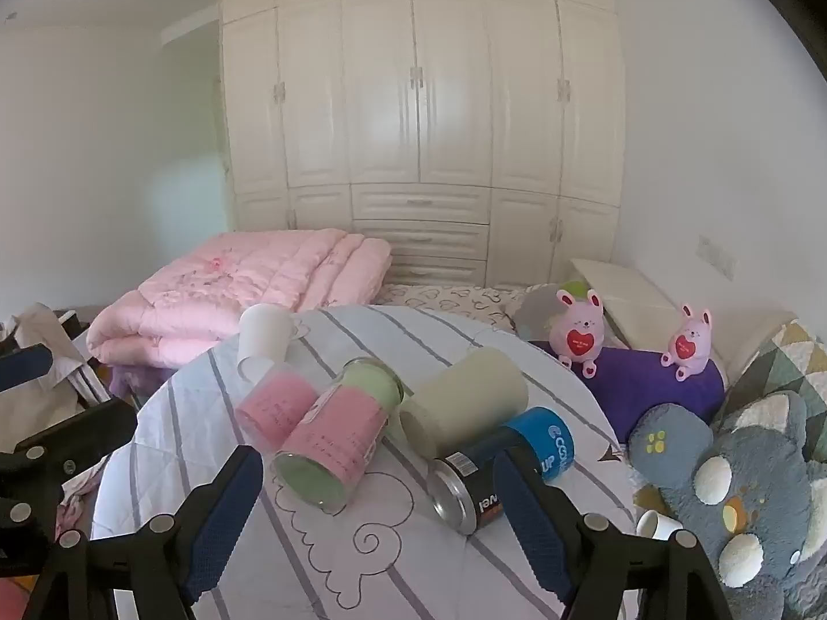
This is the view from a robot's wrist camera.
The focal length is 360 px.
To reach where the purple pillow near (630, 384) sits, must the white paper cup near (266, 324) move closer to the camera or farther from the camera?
Farther.
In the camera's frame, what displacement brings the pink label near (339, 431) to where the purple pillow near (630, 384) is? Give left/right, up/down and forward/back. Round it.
Right by 56 centimetres, then up by 0 centimetres, then forward by 34 centimetres.
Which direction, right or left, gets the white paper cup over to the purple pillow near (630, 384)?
Right.
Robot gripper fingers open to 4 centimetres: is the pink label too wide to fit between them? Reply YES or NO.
YES.
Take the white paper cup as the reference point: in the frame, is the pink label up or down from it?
Down.
